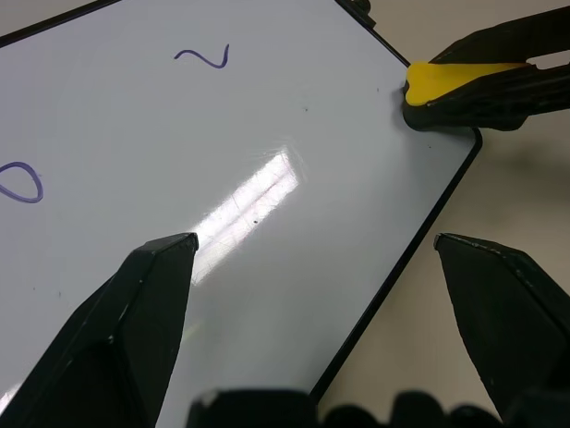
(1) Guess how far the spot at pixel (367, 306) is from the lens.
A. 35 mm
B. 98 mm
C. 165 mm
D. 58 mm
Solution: C
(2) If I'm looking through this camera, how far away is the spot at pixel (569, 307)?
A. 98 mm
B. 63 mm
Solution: B
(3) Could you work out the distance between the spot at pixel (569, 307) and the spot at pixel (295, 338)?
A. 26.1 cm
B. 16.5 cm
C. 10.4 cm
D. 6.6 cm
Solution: C
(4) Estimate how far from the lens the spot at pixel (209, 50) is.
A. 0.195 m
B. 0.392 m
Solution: A
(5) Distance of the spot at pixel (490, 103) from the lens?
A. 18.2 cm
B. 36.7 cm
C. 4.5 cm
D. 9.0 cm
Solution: A
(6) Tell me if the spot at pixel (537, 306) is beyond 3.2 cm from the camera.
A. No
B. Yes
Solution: B
